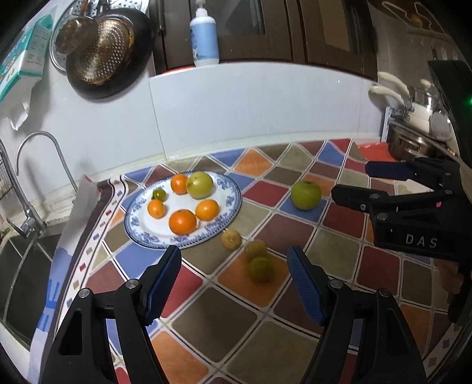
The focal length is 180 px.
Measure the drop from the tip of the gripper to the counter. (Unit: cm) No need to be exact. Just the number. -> 9
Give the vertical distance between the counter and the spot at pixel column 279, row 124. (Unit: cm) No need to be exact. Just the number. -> 8
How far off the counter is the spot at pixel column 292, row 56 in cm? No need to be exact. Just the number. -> 28
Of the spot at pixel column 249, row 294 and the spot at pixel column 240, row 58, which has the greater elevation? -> spot at pixel column 240, row 58
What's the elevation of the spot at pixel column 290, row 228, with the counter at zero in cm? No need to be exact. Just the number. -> 0
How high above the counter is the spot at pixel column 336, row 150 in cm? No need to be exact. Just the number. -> 2
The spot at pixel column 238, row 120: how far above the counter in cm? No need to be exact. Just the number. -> 10
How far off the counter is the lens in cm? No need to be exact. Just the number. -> 19
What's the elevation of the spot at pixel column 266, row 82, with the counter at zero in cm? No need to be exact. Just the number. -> 19
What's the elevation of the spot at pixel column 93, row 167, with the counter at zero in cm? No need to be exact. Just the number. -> 8
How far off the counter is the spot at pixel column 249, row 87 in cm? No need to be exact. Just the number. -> 18
